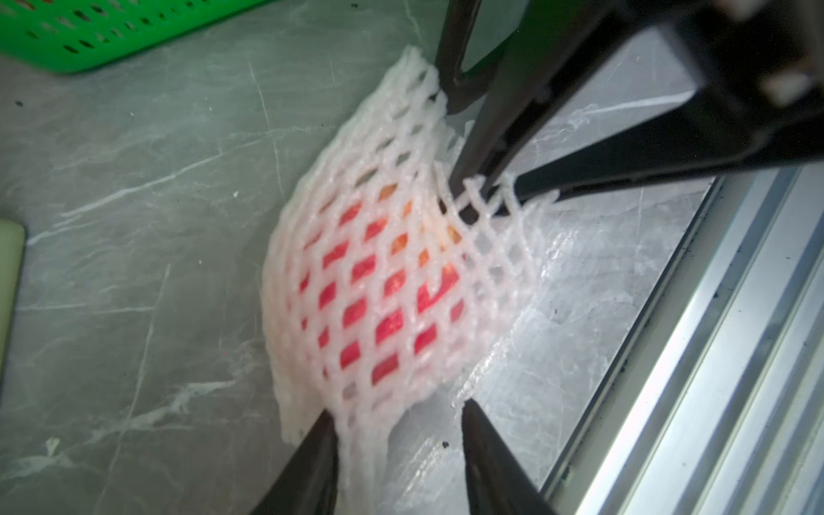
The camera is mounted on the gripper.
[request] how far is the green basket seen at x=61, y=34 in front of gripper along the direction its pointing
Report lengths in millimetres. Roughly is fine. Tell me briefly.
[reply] The green basket is 96 mm ahead.
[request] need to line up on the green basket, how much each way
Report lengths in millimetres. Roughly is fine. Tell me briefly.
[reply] Go 155 mm to the left and 112 mm up.
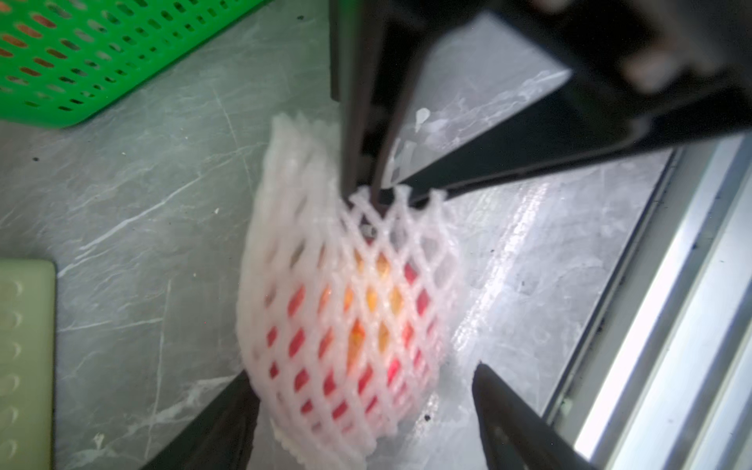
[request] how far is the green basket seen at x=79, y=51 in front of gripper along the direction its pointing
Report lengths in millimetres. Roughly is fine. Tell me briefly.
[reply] The green basket is 86 mm ahead.
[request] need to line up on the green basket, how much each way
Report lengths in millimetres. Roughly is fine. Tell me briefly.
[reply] Go 138 mm to the left and 103 mm up.
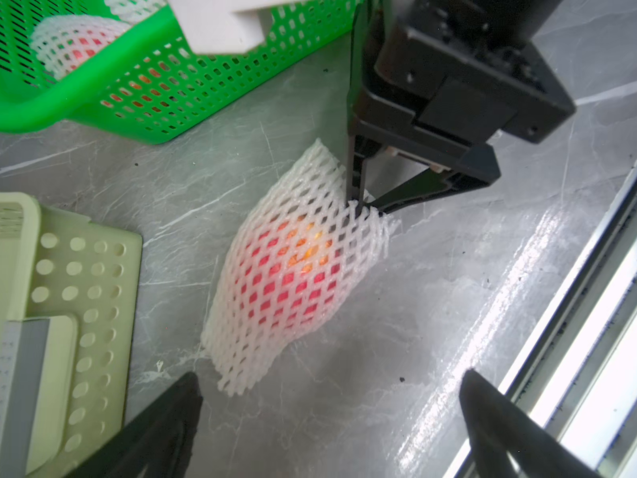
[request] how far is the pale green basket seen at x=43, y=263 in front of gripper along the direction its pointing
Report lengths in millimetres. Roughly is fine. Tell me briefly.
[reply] The pale green basket seen at x=43, y=263 is 69 mm ahead.
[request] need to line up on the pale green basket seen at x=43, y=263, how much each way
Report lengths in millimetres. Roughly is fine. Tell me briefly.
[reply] Go 166 mm to the left and 5 mm up.
